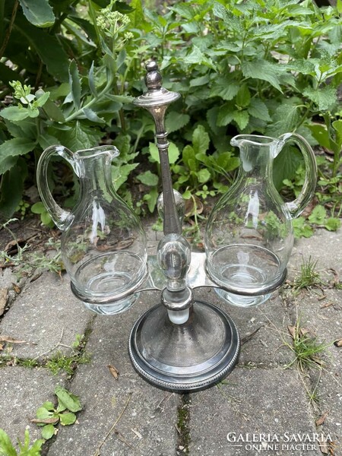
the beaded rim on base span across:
4 in
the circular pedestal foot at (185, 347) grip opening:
4 in
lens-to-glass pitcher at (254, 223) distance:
21 in
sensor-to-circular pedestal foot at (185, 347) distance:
21 in
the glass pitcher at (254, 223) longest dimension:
6 in
